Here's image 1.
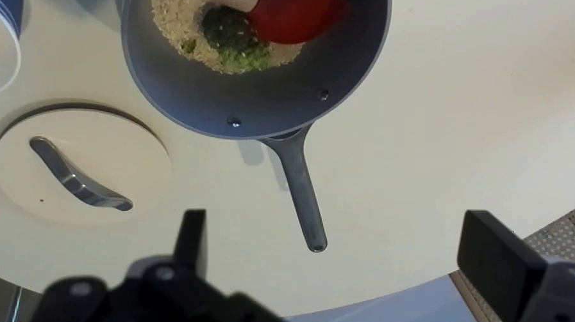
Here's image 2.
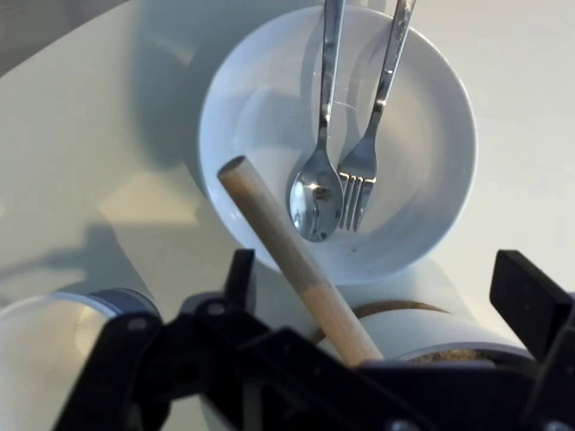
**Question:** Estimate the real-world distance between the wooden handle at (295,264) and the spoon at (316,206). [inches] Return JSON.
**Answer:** {"value_in": 6}

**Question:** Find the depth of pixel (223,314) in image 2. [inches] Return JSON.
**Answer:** {"value_in": 4}

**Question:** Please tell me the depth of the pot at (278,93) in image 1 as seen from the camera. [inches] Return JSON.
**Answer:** {"value_in": 18}

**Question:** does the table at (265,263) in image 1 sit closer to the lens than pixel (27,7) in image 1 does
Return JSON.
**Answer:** {"value": false}

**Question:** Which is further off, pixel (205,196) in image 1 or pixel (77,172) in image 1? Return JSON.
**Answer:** {"value": "pixel (205,196) in image 1"}

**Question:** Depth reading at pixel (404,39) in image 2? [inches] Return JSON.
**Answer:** {"value_in": 11}

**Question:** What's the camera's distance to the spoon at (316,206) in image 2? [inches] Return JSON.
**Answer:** {"value_in": 12}

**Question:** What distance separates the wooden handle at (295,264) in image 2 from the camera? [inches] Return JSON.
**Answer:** {"value_in": 6}

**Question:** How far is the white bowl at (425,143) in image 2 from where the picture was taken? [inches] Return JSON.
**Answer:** {"value_in": 12}

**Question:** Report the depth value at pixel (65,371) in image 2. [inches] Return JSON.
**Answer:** {"value_in": 10}

